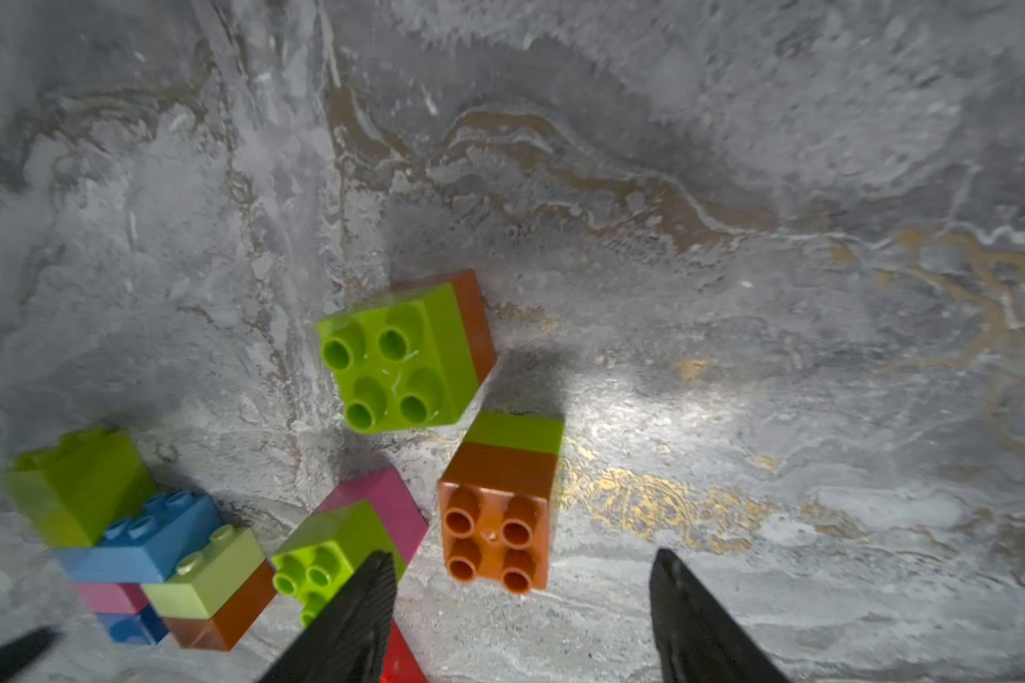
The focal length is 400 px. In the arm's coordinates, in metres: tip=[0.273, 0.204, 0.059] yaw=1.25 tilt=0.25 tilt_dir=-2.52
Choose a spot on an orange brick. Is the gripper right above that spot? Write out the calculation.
Orange brick: at (496, 484)
Going straight down, the gripper lands at: (536, 536)
Error right in the image ≈ -0.012 m
Error up in the image ≈ 0.011 m
Image right, in the arm's axes = (cos(yaw), sin(yaw)) = (cos(1.25), sin(1.25)) = (0.315, 0.949)
Image up, in the arm's axes = (-sin(yaw), cos(yaw)) = (-0.949, 0.315)
Move = error right × image right + error up × image up = -0.012 × (0.315, 0.949) + 0.011 × (-0.949, 0.315) = (-0.014, -0.008) m
Target = tip + move = (0.273, 0.204) + (-0.014, -0.008) = (0.259, 0.196) m
Distance to move = √((-0.014)² + (-0.008)²) = 0.016 m
Lined up (within 0.02 m)? 0.016 < 0.02, so yes
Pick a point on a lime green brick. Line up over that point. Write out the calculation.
Lime green brick: at (77, 484)
Going straight down, the gripper lands at: (536, 536)
Error right in the image ≈ -0.206 m
Error up in the image ≈ -0.030 m (measured parallel to the ground, though from here the point appears above the landing spot)
Image right, in the arm's axes = (cos(yaw), sin(yaw)) = (cos(1.25), sin(1.25)) = (0.315, 0.949)
Image up, in the arm's axes = (-sin(yaw), cos(yaw)) = (-0.949, 0.315)
Move = error right × image right + error up × image up = -0.206 × (0.315, 0.949) + (-0.030) × (-0.949, 0.315) = (-0.036, -0.205) m
Target = tip + move = (0.273, 0.204) + (-0.036, -0.205) = (0.237, -0.001) m
Distance to move = √((-0.036)² + (-0.205)²) = 0.208 m
Already lined up (within 0.02 m)? 0.208 ≥ 0.02, so no
